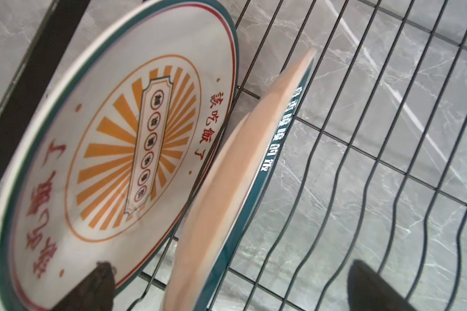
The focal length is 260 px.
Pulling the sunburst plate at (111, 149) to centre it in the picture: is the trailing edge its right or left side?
Left
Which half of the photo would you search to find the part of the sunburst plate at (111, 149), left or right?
Left
